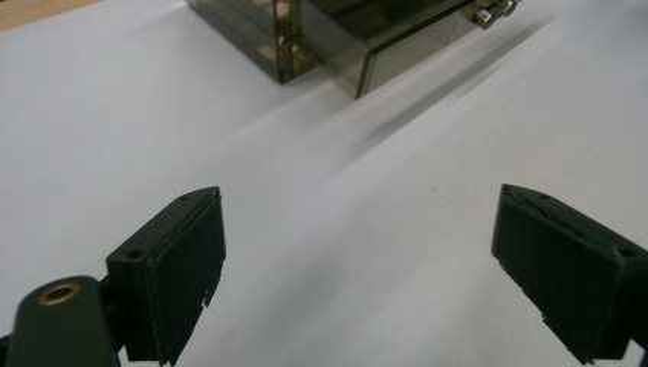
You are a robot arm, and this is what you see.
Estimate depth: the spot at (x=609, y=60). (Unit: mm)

The depth is 266 millimetres.

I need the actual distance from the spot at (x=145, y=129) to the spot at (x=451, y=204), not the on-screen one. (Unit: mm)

Best guess: 186 millimetres.

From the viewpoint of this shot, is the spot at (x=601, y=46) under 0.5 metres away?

Yes.

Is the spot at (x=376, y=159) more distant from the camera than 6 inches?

Yes.

